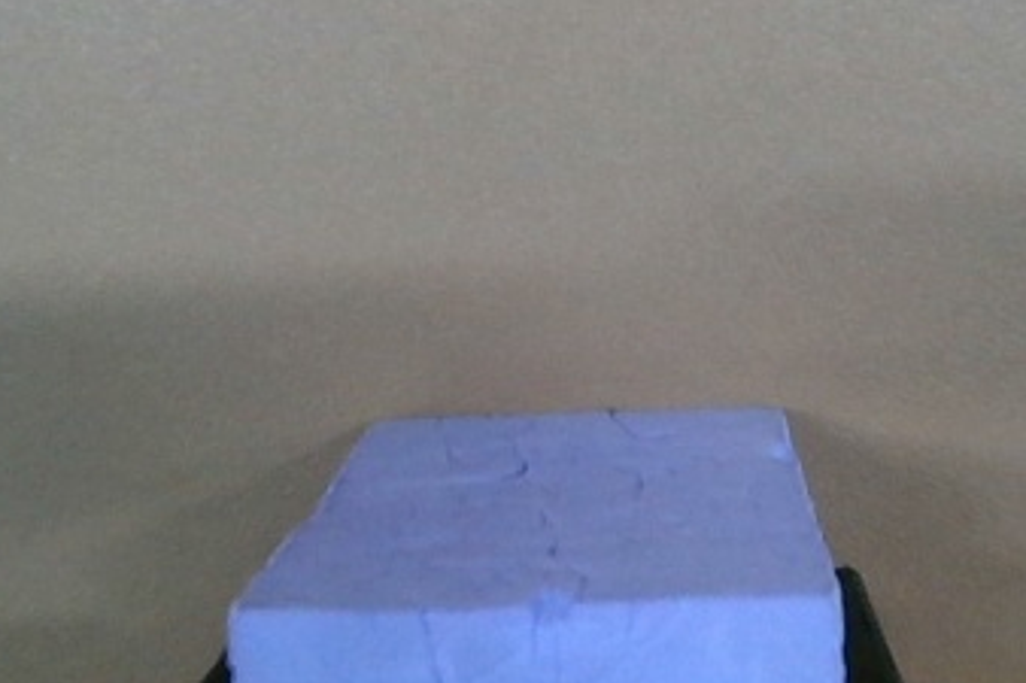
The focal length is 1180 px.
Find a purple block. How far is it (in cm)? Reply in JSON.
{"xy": [535, 663], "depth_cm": 11.3}
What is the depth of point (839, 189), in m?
0.165
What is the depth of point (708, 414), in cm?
16.7
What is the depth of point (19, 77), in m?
0.164
